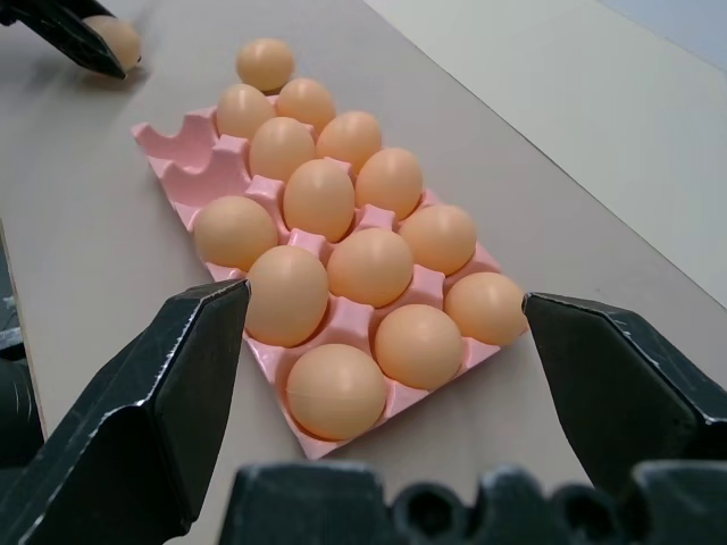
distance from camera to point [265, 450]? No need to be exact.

Measured from the camera, point [265, 450] is 185 mm away.

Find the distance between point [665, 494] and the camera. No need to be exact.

Point [665, 494] is at a depth of 49 mm.

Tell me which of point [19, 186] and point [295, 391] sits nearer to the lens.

Weighing point [19, 186] against point [295, 391] for camera distance, the nearer is point [295, 391].

